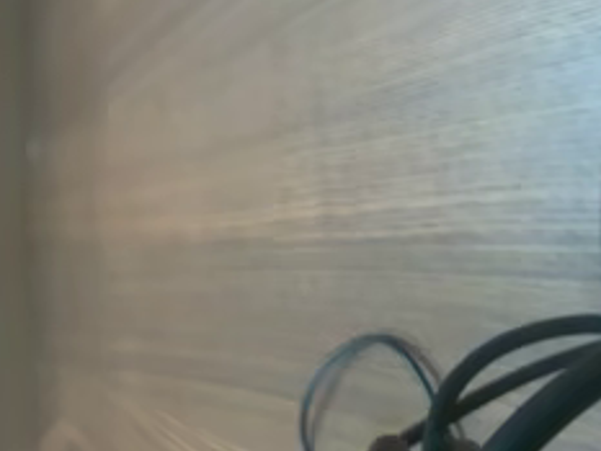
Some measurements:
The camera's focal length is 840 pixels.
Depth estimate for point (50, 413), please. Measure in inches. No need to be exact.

It's about 36 in away.

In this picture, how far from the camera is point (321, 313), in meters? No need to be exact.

The camera is 0.39 m from point (321, 313).

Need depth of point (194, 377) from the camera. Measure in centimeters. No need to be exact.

The camera is 54 cm from point (194, 377).

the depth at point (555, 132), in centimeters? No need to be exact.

Around 25 cm.

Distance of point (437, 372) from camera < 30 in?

Yep

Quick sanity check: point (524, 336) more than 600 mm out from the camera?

Nope

